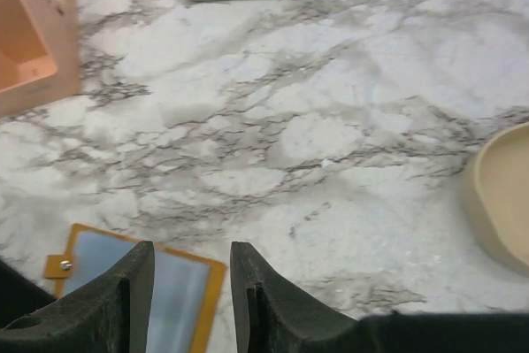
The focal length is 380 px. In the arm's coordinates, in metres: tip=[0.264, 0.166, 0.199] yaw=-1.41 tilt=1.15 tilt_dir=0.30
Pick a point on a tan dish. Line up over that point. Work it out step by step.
Tan dish: pixel (521, 188)
Going straight down, the gripper lands at: (266, 277)
Gap right in the image ≈ 0.193 m
Gap up in the image ≈ 0.058 m
Image right, in the arm's axes = (cos(yaw), sin(yaw)) = (cos(-1.41), sin(-1.41)) = (0.160, -0.987)
Image up, in the arm's axes = (-sin(yaw), cos(yaw)) = (0.987, 0.160)
Move = gap right × image right + gap up × image up = 0.193 × (0.160, -0.987) + 0.058 × (0.987, 0.160) = (0.088, -0.181) m
Goal = tip + move = (0.264, 0.166) + (0.088, -0.181) = (0.352, -0.015) m
Length of the move = √(0.088² + (-0.181)²) = 0.201 m
Lined up before moving (within 0.02 m)? 0.201 ≥ 0.02, so no
